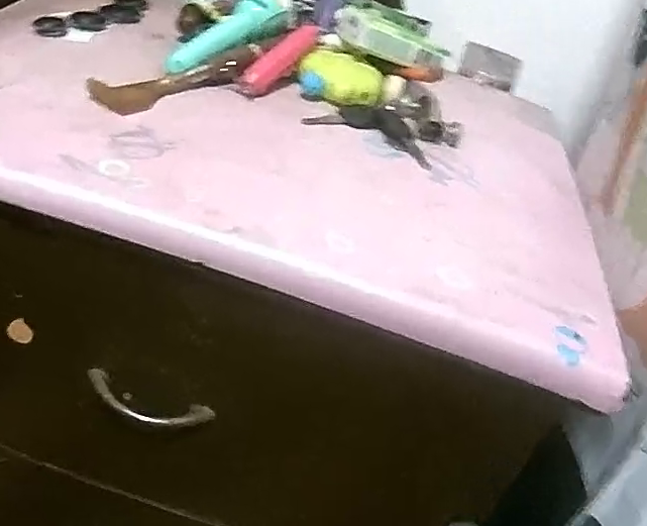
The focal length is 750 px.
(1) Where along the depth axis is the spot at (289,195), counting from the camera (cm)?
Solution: Approx. 40.1 cm.
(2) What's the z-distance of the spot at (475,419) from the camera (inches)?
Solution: Approx. 15.1 in.
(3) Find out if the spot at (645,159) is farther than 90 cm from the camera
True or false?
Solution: False.
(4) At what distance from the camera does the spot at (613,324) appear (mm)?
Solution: Approx. 390 mm.
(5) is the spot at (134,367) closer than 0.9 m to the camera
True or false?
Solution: True.
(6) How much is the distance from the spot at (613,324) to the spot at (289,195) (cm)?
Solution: Approx. 19.0 cm.
